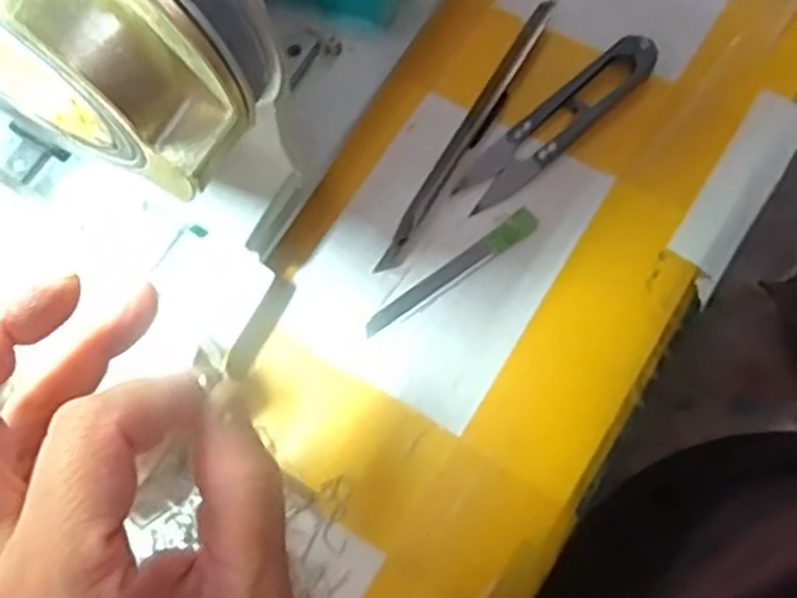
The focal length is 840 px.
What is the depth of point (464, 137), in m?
0.35
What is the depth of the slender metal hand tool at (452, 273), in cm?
33.2
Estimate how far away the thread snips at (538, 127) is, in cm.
34.7
